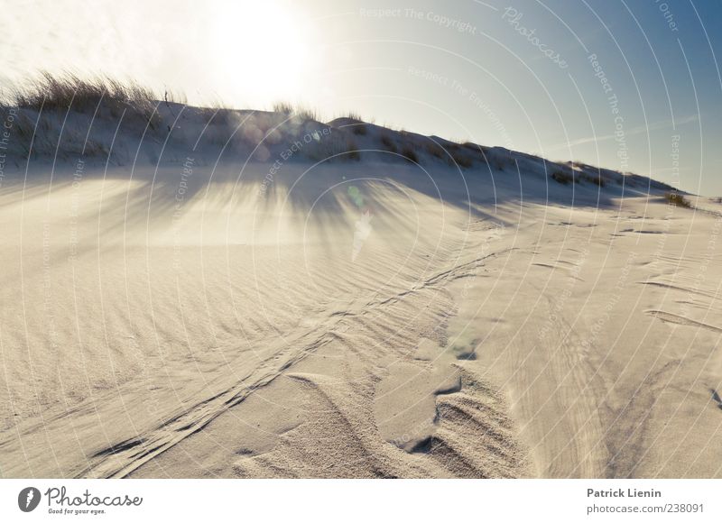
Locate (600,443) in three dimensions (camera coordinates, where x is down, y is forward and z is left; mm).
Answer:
(746, 1449, -983)

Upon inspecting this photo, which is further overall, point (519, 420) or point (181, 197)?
point (181, 197)

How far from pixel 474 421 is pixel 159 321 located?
197 cm

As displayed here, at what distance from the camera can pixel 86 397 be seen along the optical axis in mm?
1614

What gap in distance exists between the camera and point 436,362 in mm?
2111

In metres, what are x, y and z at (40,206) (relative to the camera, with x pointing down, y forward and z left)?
(-0.65, 4.20, 3.81)

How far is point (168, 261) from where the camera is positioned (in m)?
3.12

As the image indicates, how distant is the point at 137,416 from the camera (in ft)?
5.08

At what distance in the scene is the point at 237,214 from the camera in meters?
5.02

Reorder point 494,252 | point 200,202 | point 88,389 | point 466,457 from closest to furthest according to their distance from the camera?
point 466,457 → point 88,389 → point 494,252 → point 200,202

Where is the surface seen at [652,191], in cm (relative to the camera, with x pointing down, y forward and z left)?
(-450, 2272, -1878)

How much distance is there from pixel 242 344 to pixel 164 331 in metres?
0.49

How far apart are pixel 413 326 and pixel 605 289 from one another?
1.77 metres

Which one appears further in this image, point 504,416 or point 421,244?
point 421,244

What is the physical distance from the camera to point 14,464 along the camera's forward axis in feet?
4.26

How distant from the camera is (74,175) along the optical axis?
21.4 feet

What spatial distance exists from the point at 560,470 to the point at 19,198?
6.33 metres

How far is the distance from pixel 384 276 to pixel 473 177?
11.6 m

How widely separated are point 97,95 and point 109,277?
31.2ft

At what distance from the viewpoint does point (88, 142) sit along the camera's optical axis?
7.94 meters

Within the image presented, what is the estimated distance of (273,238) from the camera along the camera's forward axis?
430 cm

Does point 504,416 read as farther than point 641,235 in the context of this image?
No

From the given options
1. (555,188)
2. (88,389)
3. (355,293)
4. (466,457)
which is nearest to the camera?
(466,457)
